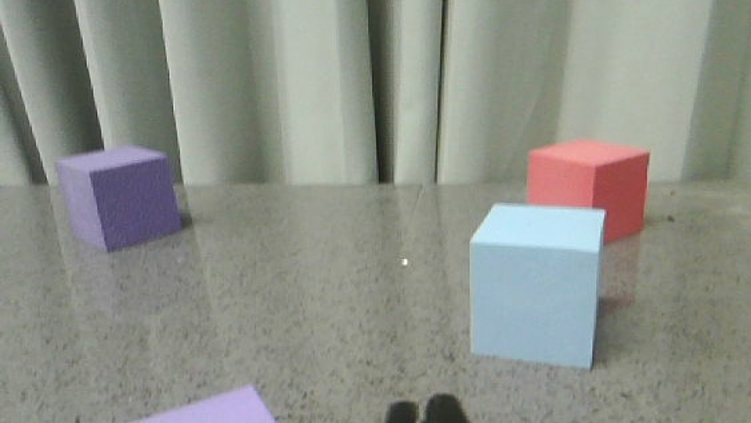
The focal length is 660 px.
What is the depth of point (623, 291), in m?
0.40
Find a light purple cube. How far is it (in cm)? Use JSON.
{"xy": [116, 190], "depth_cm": 47.7}
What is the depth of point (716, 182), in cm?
60.8
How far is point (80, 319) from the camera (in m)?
0.38
